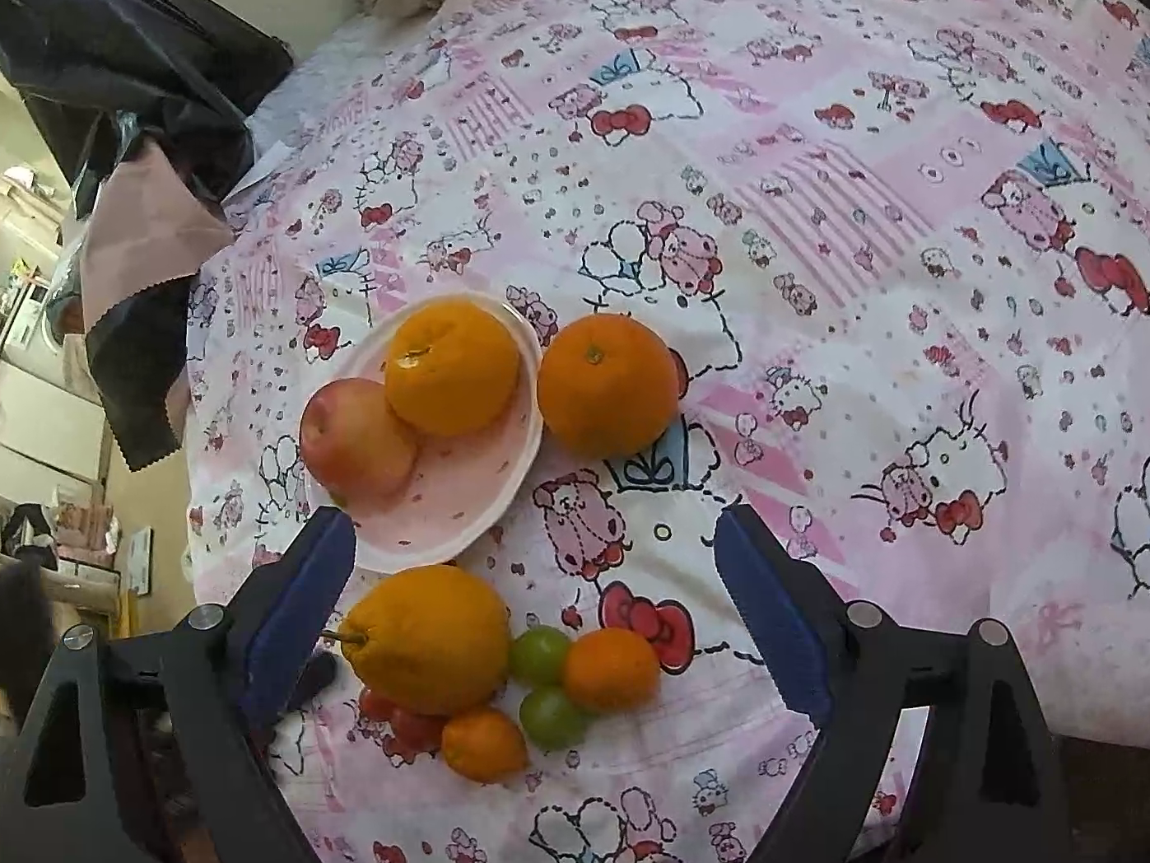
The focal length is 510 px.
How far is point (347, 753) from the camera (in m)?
0.248
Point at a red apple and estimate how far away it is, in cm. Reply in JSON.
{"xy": [357, 439], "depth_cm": 29.2}
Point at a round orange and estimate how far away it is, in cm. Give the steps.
Pixel: (452, 367)
Edge pixels: (407, 425), (494, 317)
Size in pixels = sqrt((494 - 407)^2 + (425 - 317)^2) = 139 px
Physical size ≈ 8.2 cm
Depth = focal length * physical size / size in pixels = 510 * 8.2 / 139 = 30.1 cm
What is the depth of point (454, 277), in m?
0.389
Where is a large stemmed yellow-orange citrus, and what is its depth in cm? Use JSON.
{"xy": [427, 639], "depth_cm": 20.1}
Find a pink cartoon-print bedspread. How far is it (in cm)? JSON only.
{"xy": [843, 174], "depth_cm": 25.2}
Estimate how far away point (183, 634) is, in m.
0.062
